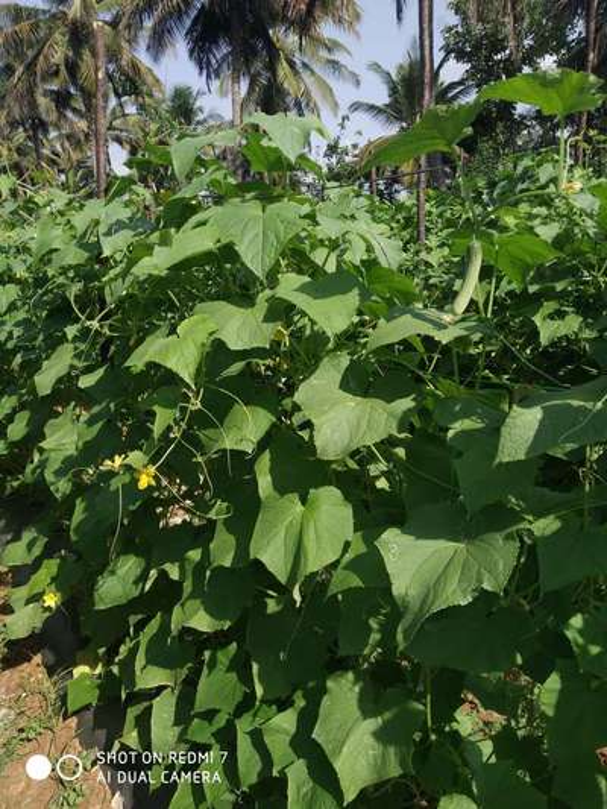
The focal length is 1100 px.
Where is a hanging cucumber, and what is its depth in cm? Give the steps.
Position in the image: (469, 278)
Edges: (460, 313), (480, 242)
Span in the image = √((480 - 460)² + (313 - 242)²) = 74 px
True span ≈ 14.0 cm
Distance from the camera = focal length · true span / span in the image = 1100 · 14.0 / 74 = 208.1 cm
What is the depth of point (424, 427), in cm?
227.9
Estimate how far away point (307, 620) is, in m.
2.462
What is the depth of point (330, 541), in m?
2.203
